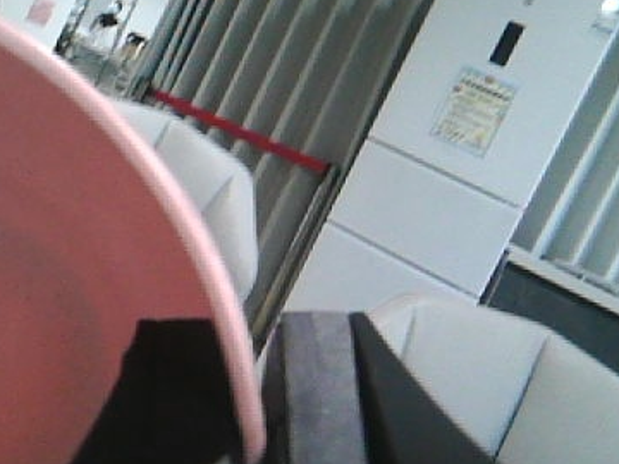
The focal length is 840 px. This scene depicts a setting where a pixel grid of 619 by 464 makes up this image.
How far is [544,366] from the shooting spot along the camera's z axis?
3.305ft

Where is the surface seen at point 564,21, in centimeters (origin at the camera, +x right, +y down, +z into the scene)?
(82.2, -68.3, 277.8)

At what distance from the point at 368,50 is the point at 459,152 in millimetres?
986

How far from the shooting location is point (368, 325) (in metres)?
0.11

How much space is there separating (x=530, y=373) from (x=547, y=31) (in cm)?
203.0

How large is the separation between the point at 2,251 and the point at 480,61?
2824mm

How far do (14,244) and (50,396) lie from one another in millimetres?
29

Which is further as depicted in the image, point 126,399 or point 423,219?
point 423,219

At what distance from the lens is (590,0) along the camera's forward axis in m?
2.76

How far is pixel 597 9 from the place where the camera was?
9.038 feet

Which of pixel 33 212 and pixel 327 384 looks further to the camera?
pixel 33 212

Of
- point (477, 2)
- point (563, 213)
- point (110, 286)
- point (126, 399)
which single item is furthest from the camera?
point (563, 213)

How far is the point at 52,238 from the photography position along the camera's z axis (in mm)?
150

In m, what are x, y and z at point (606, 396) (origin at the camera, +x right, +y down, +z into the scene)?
(0.317, 0.174, 0.975)

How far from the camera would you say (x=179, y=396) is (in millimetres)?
94

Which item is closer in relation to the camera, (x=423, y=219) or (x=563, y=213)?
(x=423, y=219)

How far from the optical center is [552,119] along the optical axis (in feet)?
9.15

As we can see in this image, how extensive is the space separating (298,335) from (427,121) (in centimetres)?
284.1

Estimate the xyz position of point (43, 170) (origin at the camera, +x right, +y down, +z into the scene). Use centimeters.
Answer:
(-4.5, -1.0, 13.9)

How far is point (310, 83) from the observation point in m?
3.73

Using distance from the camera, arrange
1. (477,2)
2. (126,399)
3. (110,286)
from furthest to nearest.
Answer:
(477,2) > (110,286) > (126,399)

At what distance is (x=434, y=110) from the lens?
9.471 ft

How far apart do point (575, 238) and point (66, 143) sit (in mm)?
3538
